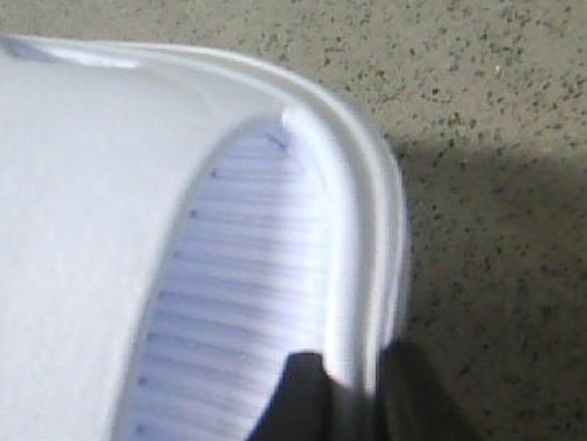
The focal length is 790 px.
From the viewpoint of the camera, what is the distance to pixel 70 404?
125mm

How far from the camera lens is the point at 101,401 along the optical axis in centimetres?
12.7

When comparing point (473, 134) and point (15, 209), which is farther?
point (473, 134)

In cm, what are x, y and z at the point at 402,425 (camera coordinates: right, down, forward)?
(1.3, 2.3, 9.2)

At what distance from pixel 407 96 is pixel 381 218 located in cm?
17.7

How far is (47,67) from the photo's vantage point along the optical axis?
159mm

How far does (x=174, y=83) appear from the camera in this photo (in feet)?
0.49

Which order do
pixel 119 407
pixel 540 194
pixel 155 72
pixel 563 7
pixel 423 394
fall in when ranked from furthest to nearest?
pixel 563 7, pixel 540 194, pixel 155 72, pixel 119 407, pixel 423 394

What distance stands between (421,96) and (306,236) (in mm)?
166

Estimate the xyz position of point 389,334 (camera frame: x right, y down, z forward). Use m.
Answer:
(0.014, 0.016, 0.113)

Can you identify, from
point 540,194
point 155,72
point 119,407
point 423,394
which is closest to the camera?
point 423,394

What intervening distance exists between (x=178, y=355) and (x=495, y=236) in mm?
132

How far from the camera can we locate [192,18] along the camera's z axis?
423mm

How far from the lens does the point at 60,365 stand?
0.413ft

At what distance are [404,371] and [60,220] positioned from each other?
0.208 feet

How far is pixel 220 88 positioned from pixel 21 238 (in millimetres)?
42

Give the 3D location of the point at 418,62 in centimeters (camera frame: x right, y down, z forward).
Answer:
(4.7, -5.9, 29.6)

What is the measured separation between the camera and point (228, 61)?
0.516 ft

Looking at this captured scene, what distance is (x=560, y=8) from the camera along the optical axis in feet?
0.86

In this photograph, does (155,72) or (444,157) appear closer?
(155,72)

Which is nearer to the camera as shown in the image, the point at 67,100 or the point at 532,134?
the point at 67,100

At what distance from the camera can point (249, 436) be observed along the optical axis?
0.09 meters

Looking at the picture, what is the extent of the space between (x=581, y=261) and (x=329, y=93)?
110mm
